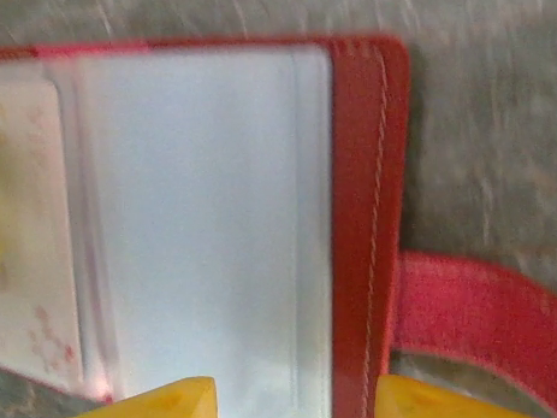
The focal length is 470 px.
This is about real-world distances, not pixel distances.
Quick check: how far is point (x=402, y=347) from point (x=165, y=227)? about 6.4 cm
How far away does point (x=288, y=66) sit from the point where this was shot? about 9.5 cm
distance camera point (x=449, y=236) about 9.1 cm
what's the real distance point (x=515, y=246) to point (x=31, y=392) about 17.3 cm
What depth would a depth sensor at the camera report for point (x=515, y=246)? about 8.5 cm
distance from camera to point (x=165, y=227)? about 12.0 cm
